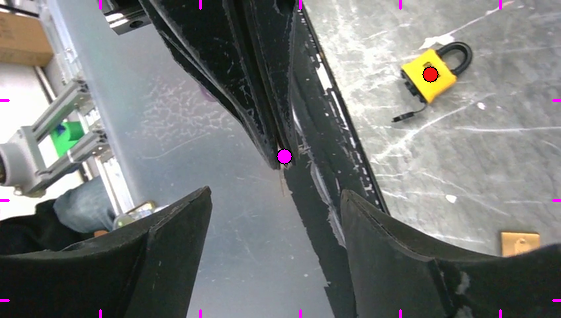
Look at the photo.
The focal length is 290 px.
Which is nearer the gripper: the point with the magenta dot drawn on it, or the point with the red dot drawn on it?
The point with the magenta dot drawn on it
